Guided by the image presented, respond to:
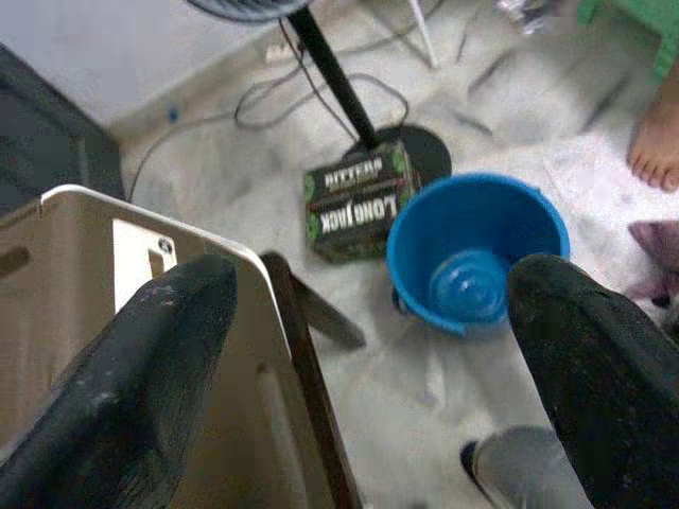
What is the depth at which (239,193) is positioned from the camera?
3.710 feet

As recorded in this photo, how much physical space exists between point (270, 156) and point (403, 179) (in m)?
0.454

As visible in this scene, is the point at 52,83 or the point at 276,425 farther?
the point at 52,83

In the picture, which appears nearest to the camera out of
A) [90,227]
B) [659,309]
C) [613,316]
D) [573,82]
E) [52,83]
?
[613,316]

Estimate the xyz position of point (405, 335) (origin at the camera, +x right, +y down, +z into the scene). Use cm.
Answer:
(12.9, 16.1, 87.3)

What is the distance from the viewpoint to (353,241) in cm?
86.5

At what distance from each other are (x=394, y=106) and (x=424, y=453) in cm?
79.4

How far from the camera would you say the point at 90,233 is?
29.2 centimetres

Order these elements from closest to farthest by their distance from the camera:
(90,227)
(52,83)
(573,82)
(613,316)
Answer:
(613,316)
(90,227)
(573,82)
(52,83)

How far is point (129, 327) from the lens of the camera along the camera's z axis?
0.065 metres

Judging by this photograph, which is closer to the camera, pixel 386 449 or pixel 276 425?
pixel 276 425

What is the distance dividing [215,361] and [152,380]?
0.105 ft

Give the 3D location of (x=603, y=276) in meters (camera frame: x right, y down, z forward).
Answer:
(0.488, 0.038, 0.802)

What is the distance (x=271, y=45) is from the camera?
128.9cm

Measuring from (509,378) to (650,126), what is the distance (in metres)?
0.556

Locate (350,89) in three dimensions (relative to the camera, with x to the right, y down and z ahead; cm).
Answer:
(1.6, -30.8, 79.8)

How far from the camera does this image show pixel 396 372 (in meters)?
0.851

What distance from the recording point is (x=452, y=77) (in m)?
1.066

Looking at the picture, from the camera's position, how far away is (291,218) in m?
1.052

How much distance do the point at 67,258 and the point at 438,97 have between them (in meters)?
0.967

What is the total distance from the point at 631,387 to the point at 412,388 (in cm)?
81.0

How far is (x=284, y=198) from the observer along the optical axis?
108.0cm

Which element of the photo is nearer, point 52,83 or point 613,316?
point 613,316
